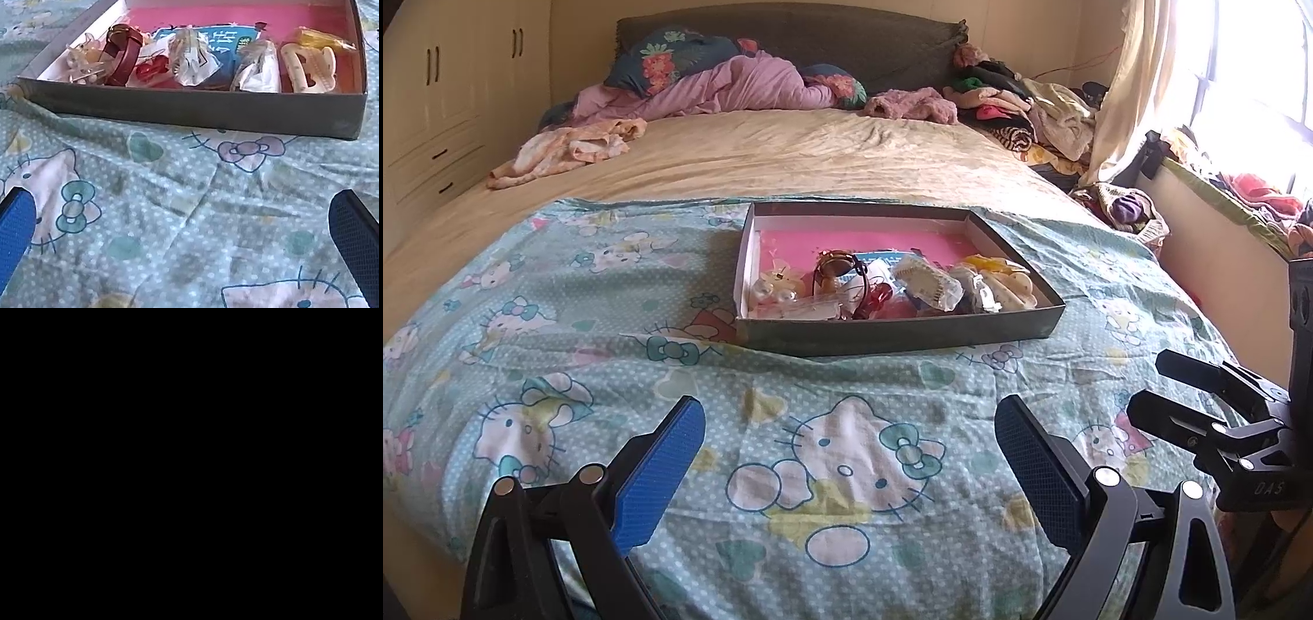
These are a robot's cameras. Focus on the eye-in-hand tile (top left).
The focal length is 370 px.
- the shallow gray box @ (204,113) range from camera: 0.269 m.
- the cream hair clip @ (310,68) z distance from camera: 0.266 m.
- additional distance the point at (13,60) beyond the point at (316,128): 0.186 m.
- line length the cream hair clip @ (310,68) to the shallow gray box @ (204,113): 0.090 m.
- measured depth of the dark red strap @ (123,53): 0.308 m.
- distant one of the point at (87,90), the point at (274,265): The point at (87,90).
